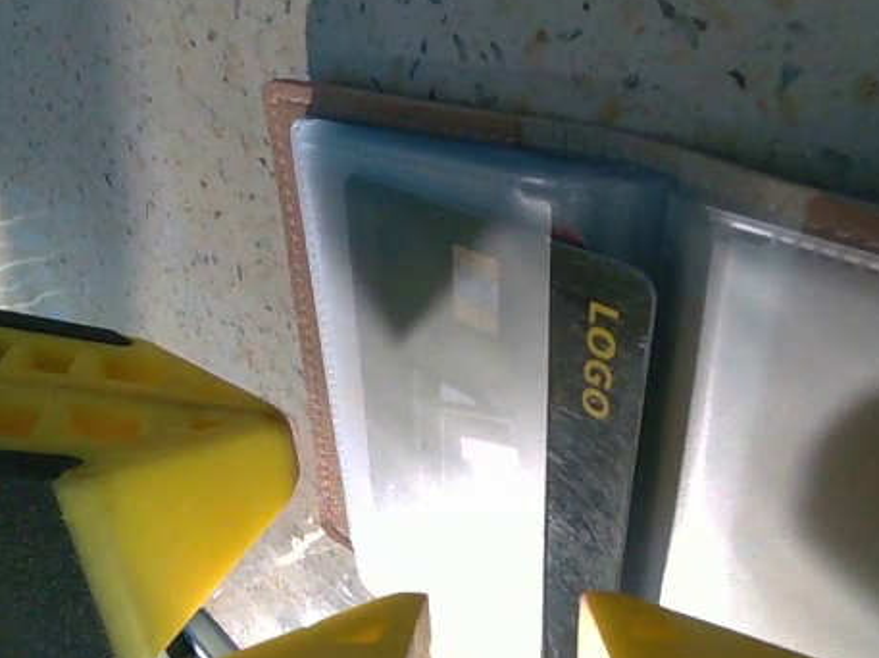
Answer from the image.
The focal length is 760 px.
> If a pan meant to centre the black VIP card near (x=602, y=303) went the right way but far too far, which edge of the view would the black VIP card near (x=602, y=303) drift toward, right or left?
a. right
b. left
b
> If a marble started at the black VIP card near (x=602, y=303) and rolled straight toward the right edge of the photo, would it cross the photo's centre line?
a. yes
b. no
b
